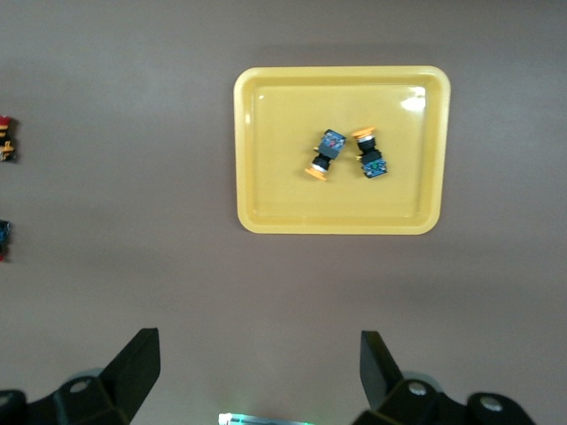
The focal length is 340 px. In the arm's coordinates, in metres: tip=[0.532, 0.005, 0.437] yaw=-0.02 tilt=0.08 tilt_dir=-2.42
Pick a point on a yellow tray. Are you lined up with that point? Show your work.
Yellow tray: pixel (257, 217)
Spot straight below the gripper: (292, 204)
Offset right in the picture ≈ -0.061 m
Offset up in the picture ≈ -0.020 m
Picture right, in the arm's axes = (cos(yaw), sin(yaw)) = (cos(-0.02), sin(-0.02)) = (1.000, -0.020)
Picture up, in the arm's axes = (-sin(yaw), cos(yaw)) = (0.020, 1.000)
Move = offset right × picture right + offset up × picture up = -0.061 × (1.000, -0.020) + (-0.020) × (0.020, 1.000) = (-0.061, -0.019) m
New position = tip + move = (0.532, 0.005) + (-0.061, -0.019) = (0.471, -0.014) m
Length of the move = √((-0.061)² + (-0.019)²) = 0.064 m
Lined up (within 0.02 m)? 0.064 ≥ 0.02, so no
